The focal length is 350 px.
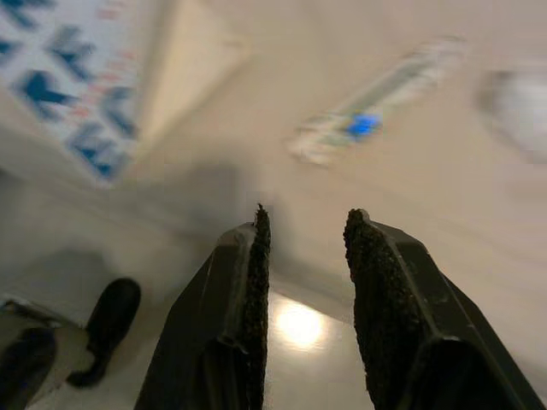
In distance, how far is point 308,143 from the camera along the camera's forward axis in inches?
9.03

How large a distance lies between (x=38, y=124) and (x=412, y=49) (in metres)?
0.26

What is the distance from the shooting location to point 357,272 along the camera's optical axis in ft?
0.30

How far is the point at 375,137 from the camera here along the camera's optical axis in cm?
23.0

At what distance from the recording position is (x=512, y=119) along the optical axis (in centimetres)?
23.2

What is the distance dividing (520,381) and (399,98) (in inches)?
7.93

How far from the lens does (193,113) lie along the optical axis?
22.8 centimetres

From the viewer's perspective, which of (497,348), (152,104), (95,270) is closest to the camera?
(497,348)

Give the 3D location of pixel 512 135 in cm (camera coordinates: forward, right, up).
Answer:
(23.1, 15.9, 4.4)

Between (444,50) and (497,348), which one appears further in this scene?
(444,50)

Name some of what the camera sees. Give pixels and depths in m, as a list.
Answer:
- tube [376, 107]: 0.228 m

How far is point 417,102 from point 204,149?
0.15m

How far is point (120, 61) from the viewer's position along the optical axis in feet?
0.73

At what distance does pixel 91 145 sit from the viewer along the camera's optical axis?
0.742 feet

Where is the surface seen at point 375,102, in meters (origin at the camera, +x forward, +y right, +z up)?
(0.229, 0.067, 0.065)

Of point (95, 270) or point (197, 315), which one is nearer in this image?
point (197, 315)

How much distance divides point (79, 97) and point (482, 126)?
10.51 inches

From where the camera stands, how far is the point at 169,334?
0.204 feet
